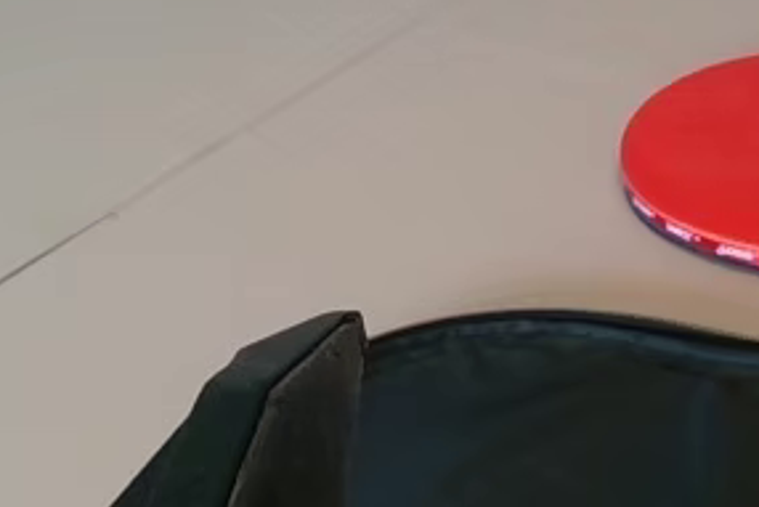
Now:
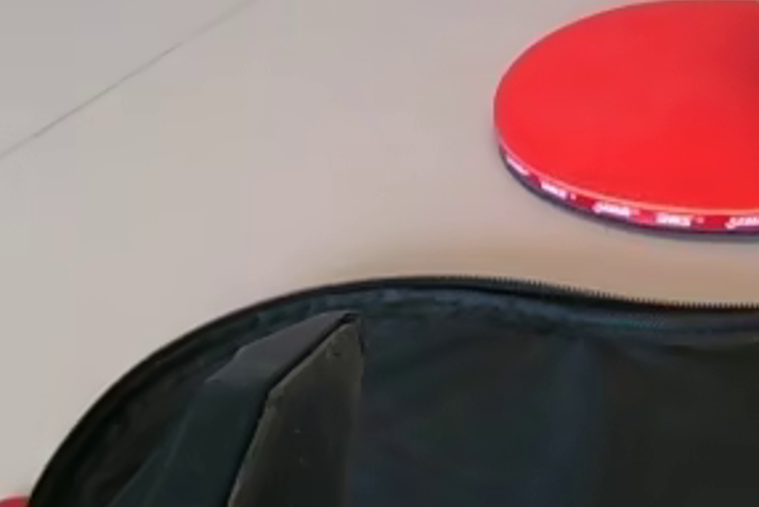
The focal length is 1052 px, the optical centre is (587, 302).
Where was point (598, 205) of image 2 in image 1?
[721, 248]
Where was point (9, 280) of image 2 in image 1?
[171, 299]
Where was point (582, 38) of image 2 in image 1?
[704, 87]
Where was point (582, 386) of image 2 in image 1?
[707, 421]
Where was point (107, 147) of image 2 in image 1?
[257, 179]
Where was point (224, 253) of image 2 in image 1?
[367, 282]
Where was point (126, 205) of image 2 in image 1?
[276, 234]
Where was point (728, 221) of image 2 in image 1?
out of view
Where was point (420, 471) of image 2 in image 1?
[554, 494]
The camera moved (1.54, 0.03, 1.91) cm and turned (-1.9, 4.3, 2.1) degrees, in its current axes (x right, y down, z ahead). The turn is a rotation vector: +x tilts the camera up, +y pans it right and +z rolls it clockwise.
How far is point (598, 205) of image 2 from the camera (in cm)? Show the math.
Same point in image 1: (721, 248)
Lens distortion: small
Without the rotation = (721, 248) rotated by (1.9, -4.3, -2.1) degrees = (639, 210)
Parallax in x = 639 - 598 = 41 px
Pixels from centre = 639 - 587 = 52 px
Depth = (focal length · move right - pixels from centre · move ahead) / parallax = (1052 · 1.54 - 52 · 1.91) / 41 = (1620.08 - 99.32) / 41 = 1520.76 / 41 = 37.1 cm
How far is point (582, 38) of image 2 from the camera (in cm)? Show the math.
Same point in image 1: (704, 87)
Lens distortion: small
Without the rotation = (704, 87) rotated by (1.9, -4.3, -2.1) degrees = (617, 49)
Parallax in x = 617 - 582 = 35 px
Pixels from centre = 617 - 587 = 30 px
Depth = (focal length · move right - pixels from centre · move ahead) / parallax = (1052 · 1.54 - 30 · 1.91) / 35 = (1620.08 - 57.3) / 35 = 1562.78 / 35 = 44.7 cm
